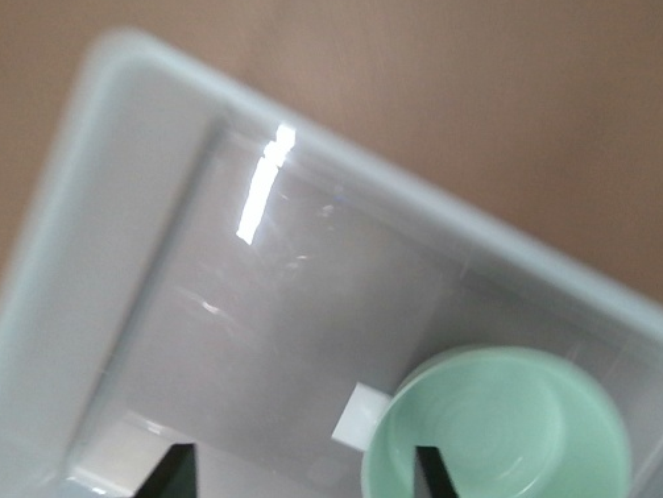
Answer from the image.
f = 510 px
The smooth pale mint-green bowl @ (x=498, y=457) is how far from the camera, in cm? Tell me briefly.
26.5 centimeters from the camera.
